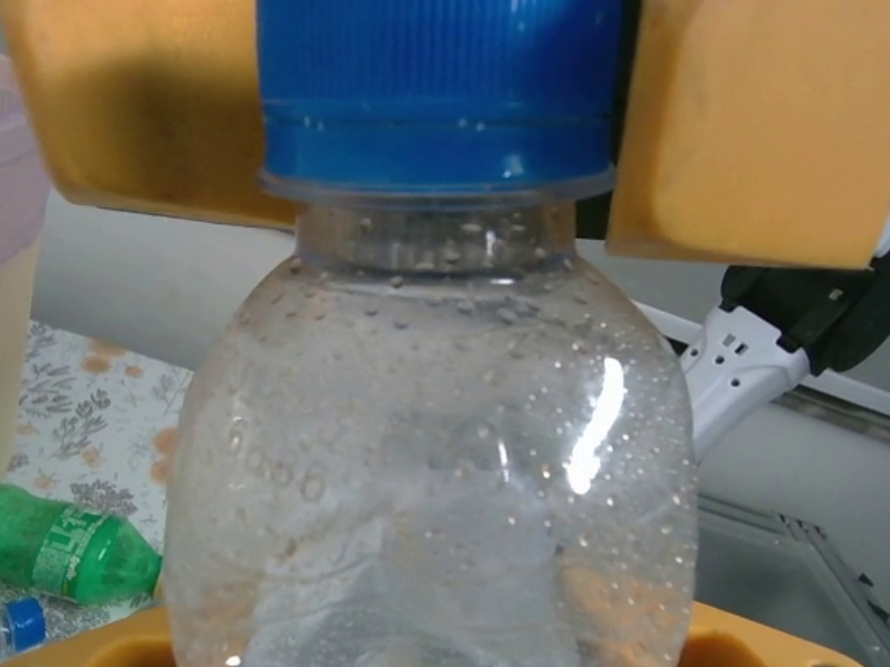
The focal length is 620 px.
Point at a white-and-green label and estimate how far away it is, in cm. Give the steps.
Pixel: (67, 538)
Endpoints: (44, 538), (81, 557)
Size in pixels = sqrt((81 - 44)**2 + (557 - 538)**2) = 42 px
True size ~ 2.8 cm
Distance = focal length * true size / size in pixels = 620 * 2.8 / 42 = 41.3 cm
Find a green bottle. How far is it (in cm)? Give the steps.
Pixel: (13, 536)
Endpoints: (36, 590), (59, 502)
Size in pixels = sqrt((59 - 36)**2 + (590 - 502)**2) = 91 px
True size ~ 5.7 cm
Distance = focal length * true size / size in pixels = 620 * 5.7 / 91 = 38.8 cm
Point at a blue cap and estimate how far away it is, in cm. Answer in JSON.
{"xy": [460, 97], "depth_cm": 5.3}
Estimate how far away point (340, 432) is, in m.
0.06
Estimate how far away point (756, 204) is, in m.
0.05
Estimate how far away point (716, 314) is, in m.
0.41
